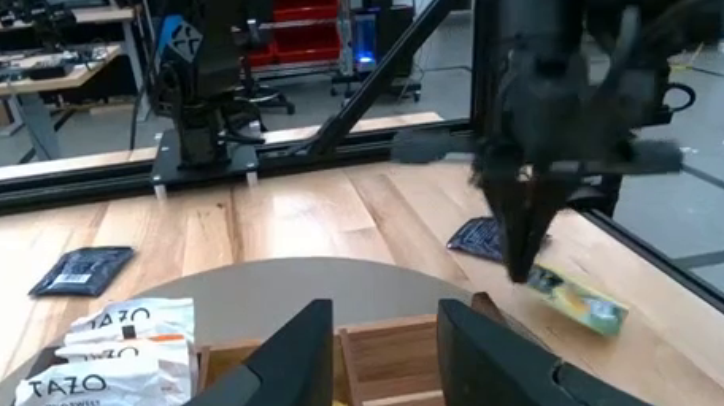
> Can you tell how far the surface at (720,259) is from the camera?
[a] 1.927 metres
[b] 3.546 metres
[a] 1.927 metres
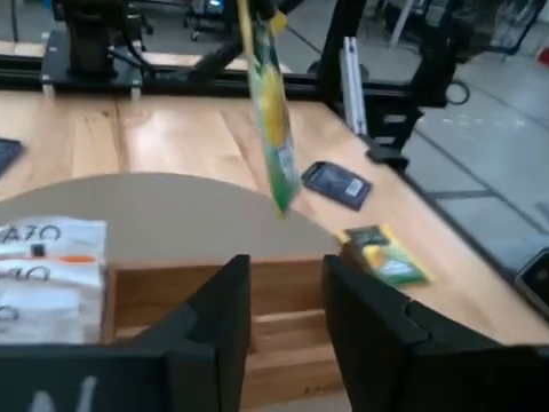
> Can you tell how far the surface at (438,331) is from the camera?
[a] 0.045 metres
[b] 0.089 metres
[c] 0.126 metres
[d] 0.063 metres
[d] 0.063 metres
